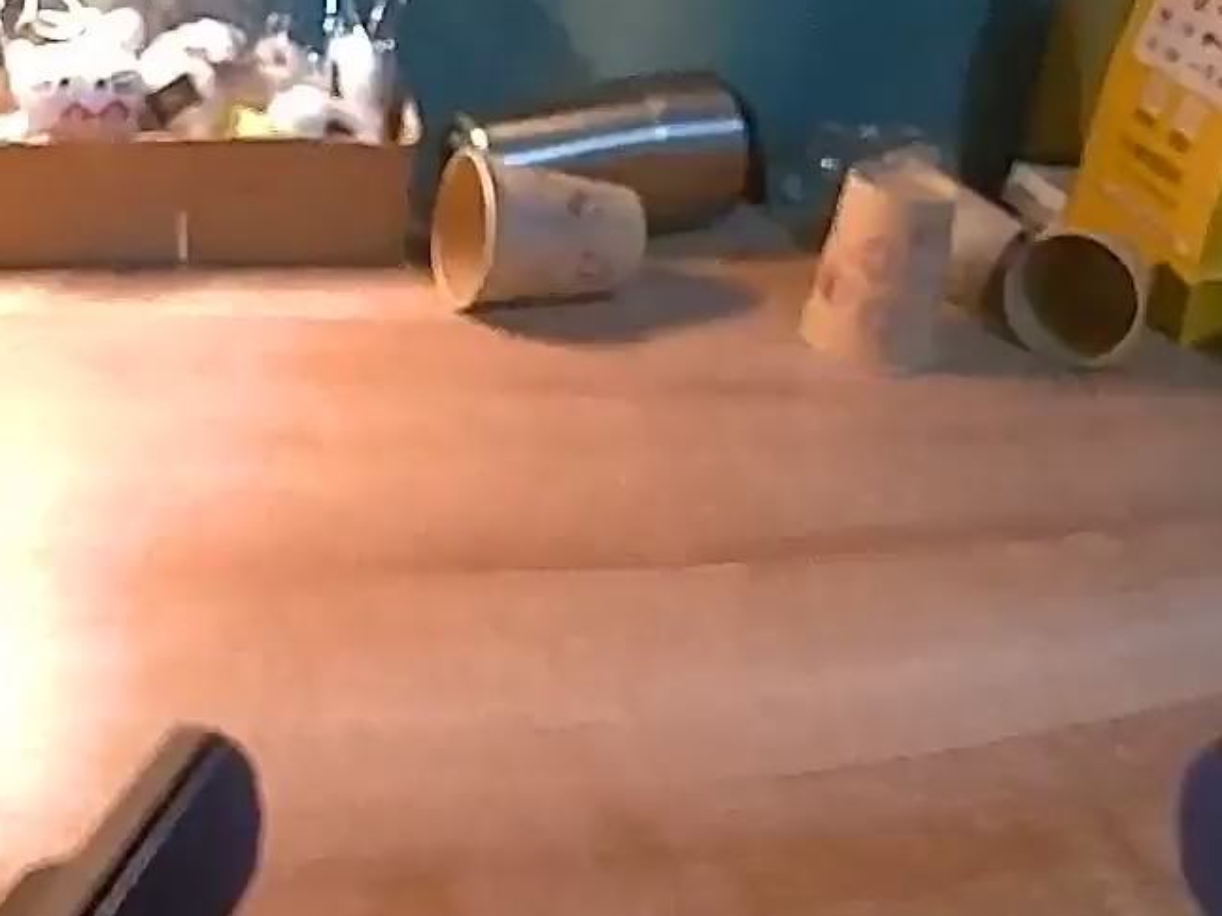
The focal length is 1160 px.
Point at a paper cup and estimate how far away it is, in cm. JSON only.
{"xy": [510, 233], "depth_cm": 50.2}
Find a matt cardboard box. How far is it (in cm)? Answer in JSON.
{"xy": [144, 199], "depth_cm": 49.0}
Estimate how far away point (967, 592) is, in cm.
40.9
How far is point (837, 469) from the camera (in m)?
0.468
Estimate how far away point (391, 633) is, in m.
0.338
